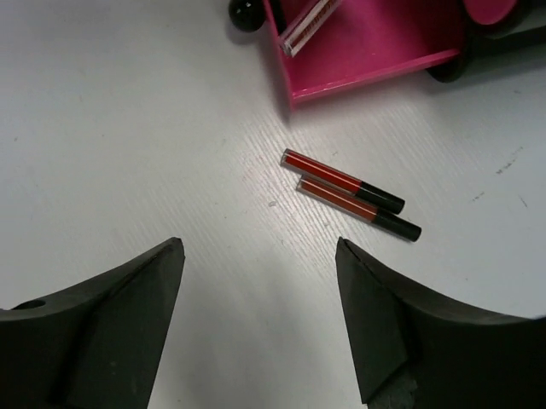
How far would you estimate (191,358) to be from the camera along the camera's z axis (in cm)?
25.7

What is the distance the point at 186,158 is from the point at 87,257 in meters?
0.112

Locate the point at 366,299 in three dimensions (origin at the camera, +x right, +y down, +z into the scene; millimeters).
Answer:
(29, 28, 104)

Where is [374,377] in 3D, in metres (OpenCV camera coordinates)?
(0.029, 0.049, 0.096)

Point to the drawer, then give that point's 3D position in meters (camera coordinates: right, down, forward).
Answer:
(375, 47), at (0.086, -0.136, 0.278)

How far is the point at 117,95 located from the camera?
28.1 cm

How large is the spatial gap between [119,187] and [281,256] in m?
0.143

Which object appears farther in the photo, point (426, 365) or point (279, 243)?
point (279, 243)

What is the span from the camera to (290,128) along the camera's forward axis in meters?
0.280

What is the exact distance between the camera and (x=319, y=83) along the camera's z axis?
10.96 inches

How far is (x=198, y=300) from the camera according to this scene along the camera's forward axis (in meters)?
0.262

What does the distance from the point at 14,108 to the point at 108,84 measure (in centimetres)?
8.1

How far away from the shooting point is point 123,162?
0.900 feet

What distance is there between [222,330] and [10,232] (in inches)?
7.40

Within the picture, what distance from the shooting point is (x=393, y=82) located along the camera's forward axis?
28.6 cm

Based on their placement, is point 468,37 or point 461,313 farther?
point 468,37

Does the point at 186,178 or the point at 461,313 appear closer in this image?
the point at 461,313

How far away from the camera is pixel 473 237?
272mm
